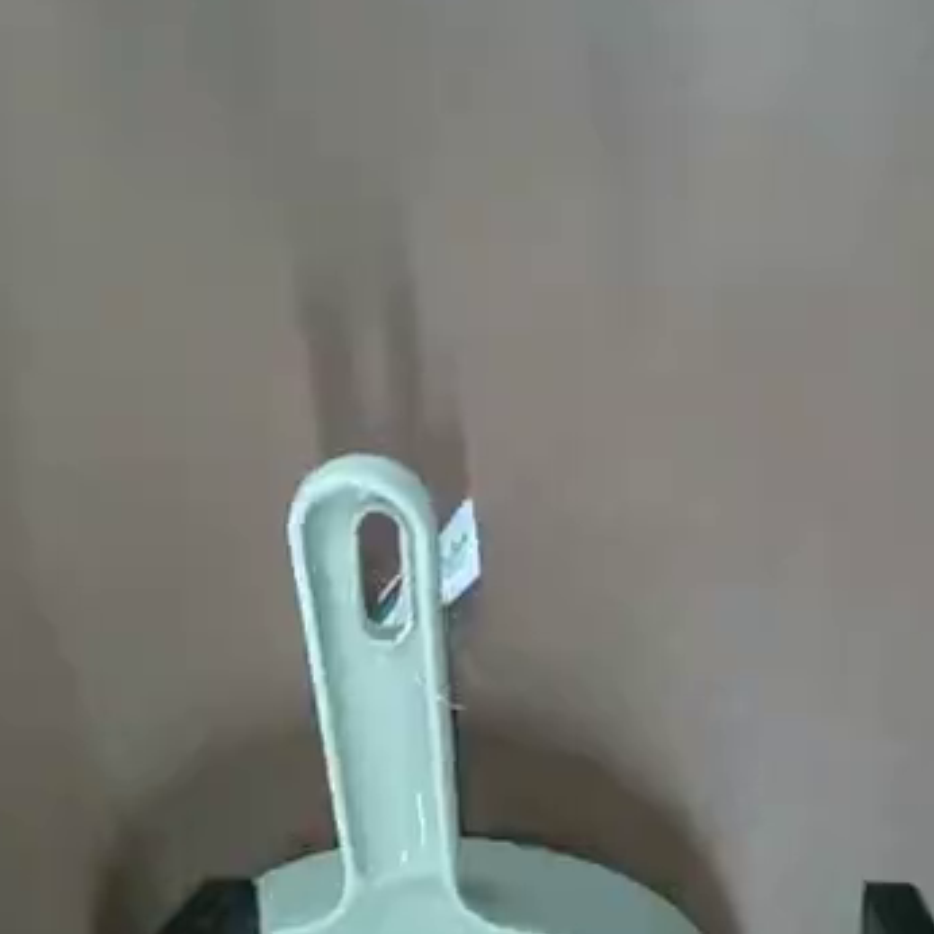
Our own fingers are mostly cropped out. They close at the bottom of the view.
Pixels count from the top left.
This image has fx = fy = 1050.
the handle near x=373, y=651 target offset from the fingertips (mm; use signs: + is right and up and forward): -53, +17, +96
